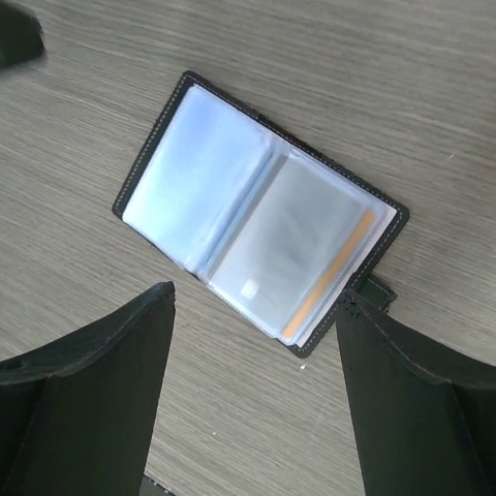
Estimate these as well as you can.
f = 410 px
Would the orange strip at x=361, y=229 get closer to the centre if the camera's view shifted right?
Yes.

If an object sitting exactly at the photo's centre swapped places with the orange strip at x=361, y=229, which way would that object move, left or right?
Right.

